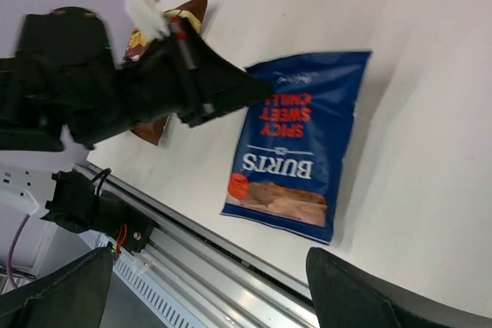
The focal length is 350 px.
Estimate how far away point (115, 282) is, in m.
0.611
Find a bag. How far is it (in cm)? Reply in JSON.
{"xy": [292, 146], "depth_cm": 36.0}
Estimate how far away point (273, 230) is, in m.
0.423
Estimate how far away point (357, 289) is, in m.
0.096
